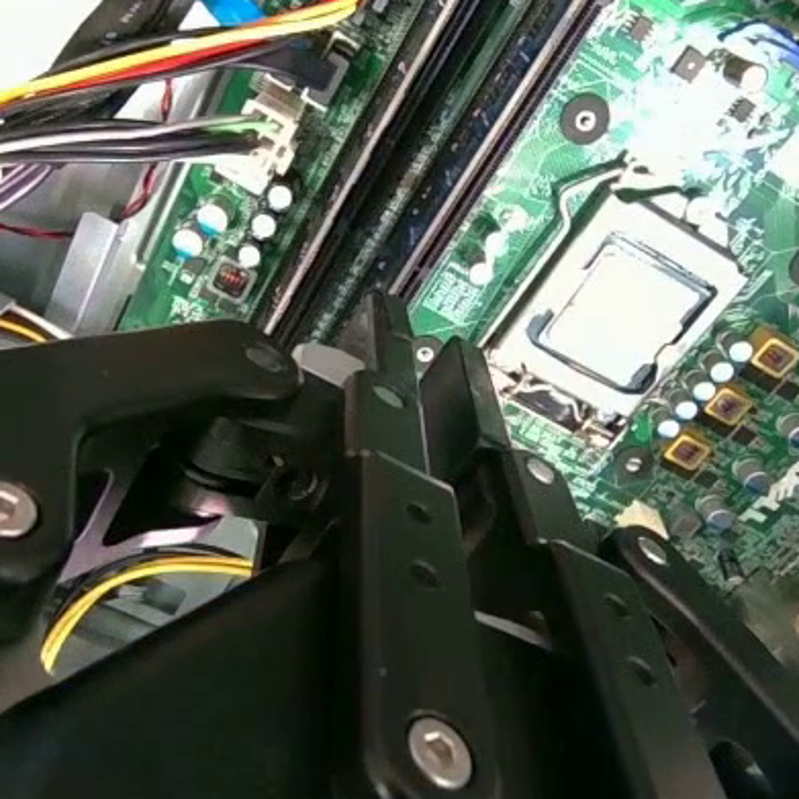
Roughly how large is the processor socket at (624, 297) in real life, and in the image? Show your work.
Physical span ≈ 5.5 cm
Endpoints: (561, 391), (676, 220)
Span in the image = √((676 - 561)² + (391 - 220)²) = 206 px
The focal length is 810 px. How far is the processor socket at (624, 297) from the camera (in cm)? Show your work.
Depth = focal length · physical span / span in the image = 810 · 5.5 / 206 = 21.6 cm
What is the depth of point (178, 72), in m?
0.149
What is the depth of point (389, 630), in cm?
7.4
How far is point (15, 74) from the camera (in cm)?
21.6
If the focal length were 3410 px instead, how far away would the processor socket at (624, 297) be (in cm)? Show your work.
Depth = focal length · physical span / span in the image = 3410 · 5.5 / 206 = 91.0 cm
